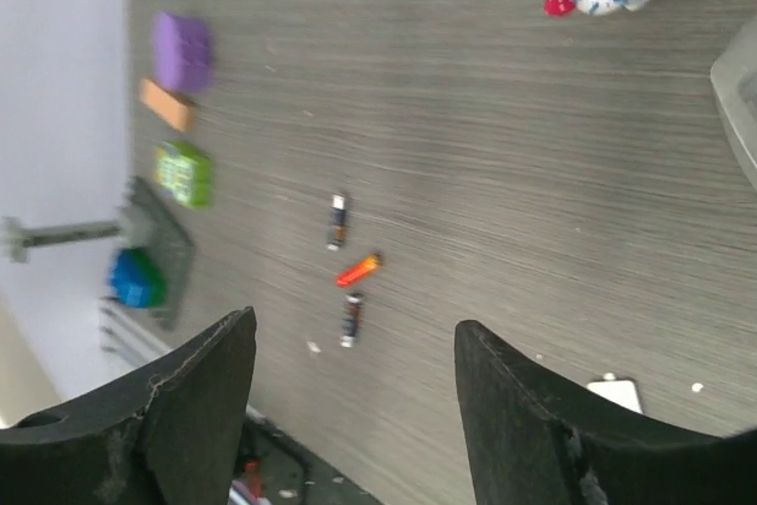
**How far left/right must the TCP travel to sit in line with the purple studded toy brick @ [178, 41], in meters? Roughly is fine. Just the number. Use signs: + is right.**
-0.16

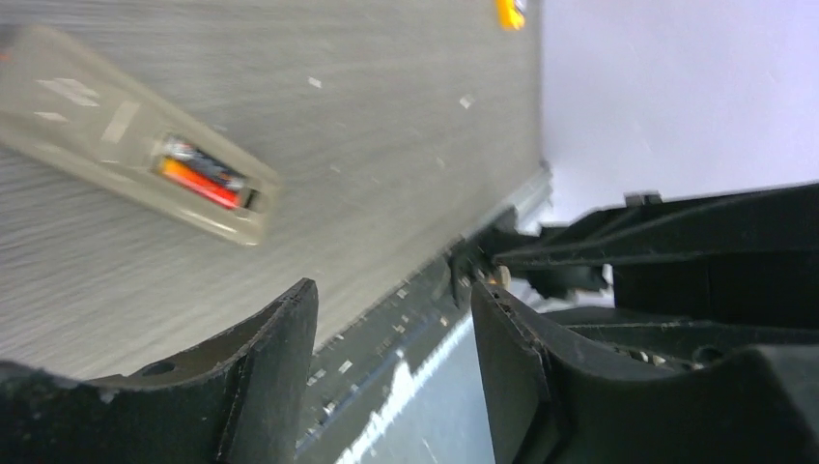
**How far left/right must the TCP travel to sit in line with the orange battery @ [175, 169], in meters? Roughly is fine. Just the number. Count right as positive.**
-0.11

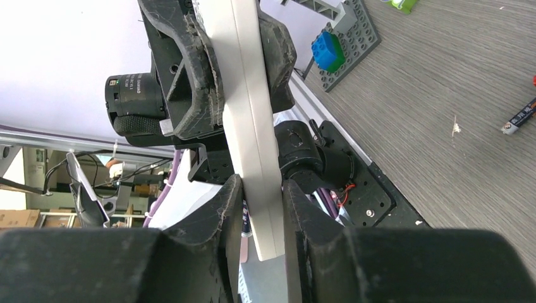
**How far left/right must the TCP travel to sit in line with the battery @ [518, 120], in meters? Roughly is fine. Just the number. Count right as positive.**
0.23

